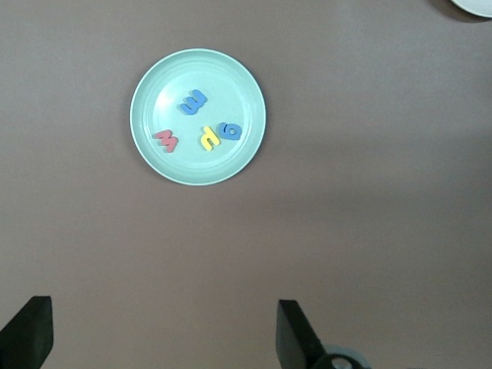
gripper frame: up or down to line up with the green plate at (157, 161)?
up
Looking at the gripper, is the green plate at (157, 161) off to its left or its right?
left
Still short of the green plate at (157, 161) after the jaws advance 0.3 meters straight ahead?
yes
